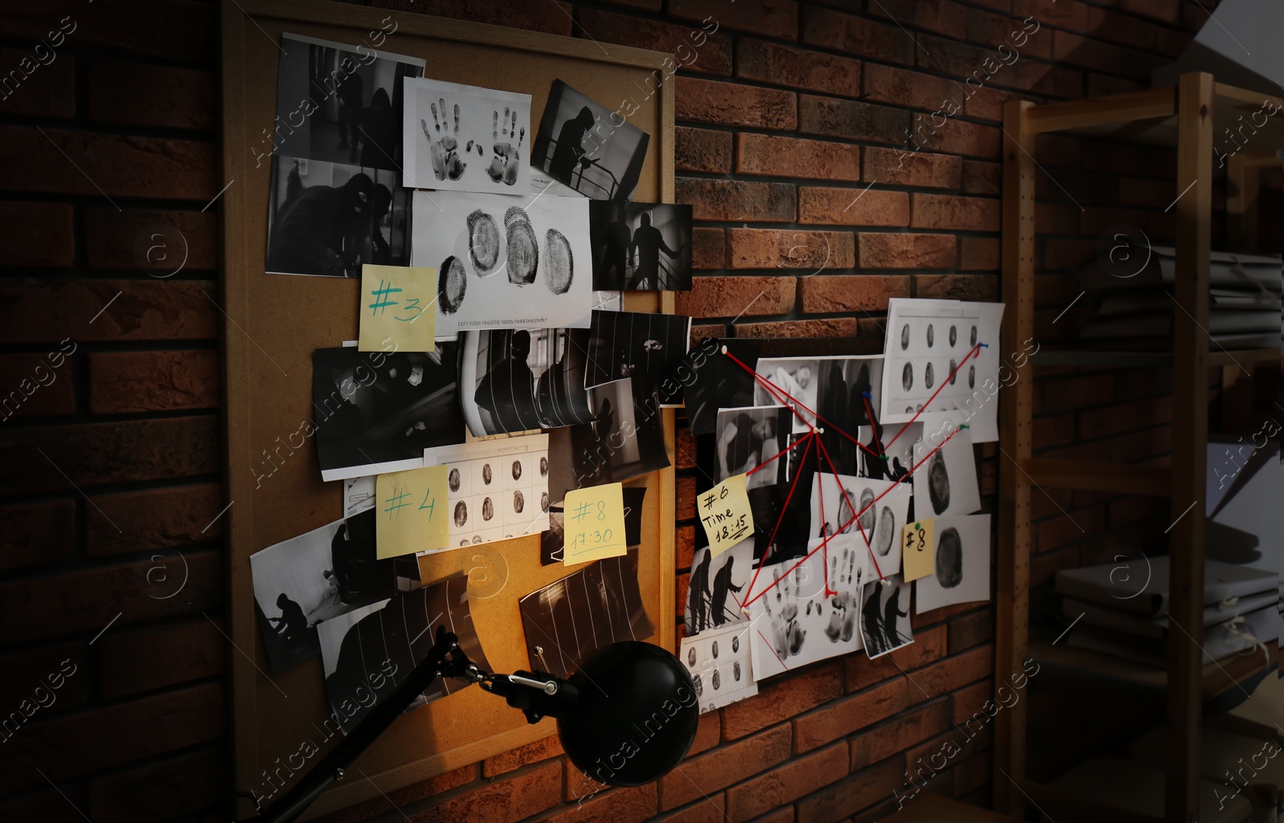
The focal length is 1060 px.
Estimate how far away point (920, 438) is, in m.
1.472
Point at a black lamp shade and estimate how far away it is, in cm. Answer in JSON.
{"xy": [631, 714], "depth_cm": 89.4}
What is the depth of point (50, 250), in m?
0.833
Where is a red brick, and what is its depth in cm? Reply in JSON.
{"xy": [661, 40], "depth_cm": 115.7}
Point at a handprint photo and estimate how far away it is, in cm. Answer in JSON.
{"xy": [466, 137], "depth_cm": 100.8}
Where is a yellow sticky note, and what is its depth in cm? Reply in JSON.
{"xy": [411, 511], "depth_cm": 100.2}
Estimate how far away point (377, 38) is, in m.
0.951
